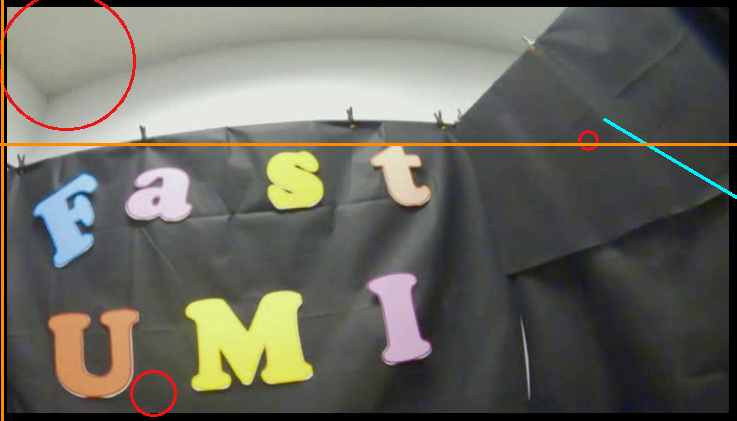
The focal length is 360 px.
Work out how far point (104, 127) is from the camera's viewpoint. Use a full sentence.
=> The camera's distance to point (104, 127) comes out to 120.3 cm.
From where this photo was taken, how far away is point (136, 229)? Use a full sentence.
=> The distance between the lens and point (136, 229) is 93.8 cm.
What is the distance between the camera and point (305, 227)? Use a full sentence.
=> Looking through the camera, point (305, 227) is about 107.5 cm away.
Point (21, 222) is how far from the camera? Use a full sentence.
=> Measured from the camera, point (21, 222) is 81.1 cm away.
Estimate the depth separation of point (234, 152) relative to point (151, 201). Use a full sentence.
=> Behind point (151, 201), at a greater camera distance, sits point (234, 152), by 16.9 cm.
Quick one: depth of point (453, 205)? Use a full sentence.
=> The estimated depth of point (453, 205) from the camera is 120.6 cm.
